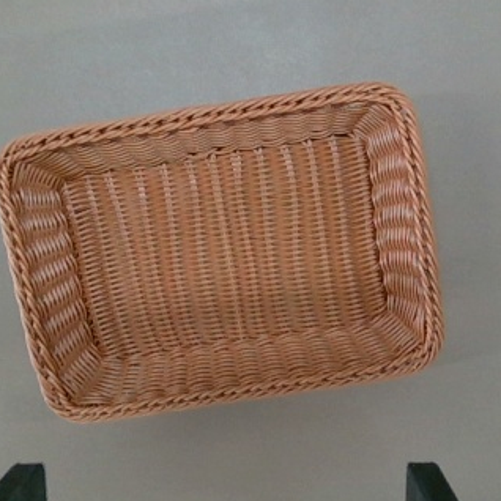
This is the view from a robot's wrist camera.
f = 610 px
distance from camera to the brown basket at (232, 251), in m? 0.549 m
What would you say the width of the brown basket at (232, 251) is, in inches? 9.5 in
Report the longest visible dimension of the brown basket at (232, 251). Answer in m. 0.339 m
